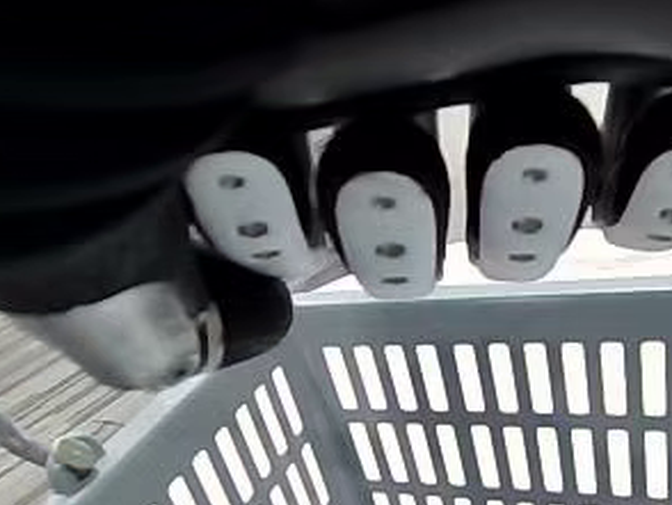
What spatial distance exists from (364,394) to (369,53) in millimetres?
237

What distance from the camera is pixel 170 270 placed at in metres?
0.091

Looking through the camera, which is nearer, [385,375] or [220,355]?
[220,355]

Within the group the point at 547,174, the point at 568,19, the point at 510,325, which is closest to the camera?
the point at 568,19

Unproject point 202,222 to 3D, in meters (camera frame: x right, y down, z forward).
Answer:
(-0.017, -0.004, 0.092)

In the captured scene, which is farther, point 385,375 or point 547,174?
point 385,375

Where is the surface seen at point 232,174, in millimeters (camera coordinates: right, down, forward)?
(-12, -9, 83)

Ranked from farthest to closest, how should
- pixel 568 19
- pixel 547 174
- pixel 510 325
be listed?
pixel 510 325 → pixel 547 174 → pixel 568 19

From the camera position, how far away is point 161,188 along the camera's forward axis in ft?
0.253

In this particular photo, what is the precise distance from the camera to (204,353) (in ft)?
0.347

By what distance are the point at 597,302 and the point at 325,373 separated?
0.389ft

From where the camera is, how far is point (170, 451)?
0.754 feet

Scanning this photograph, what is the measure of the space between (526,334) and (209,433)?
0.120 metres

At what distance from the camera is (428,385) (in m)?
0.277

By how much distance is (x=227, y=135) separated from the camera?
0.078m

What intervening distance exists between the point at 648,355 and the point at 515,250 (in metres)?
0.149

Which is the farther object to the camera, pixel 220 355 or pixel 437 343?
pixel 437 343

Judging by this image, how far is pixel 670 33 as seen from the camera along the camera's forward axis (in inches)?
2.73

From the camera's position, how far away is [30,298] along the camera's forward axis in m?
0.081

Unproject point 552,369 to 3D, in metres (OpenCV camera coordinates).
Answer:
(0.081, 0.044, 0.249)

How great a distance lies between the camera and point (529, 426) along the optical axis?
26.6cm

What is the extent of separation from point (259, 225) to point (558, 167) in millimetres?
41

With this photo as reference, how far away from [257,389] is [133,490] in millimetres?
71
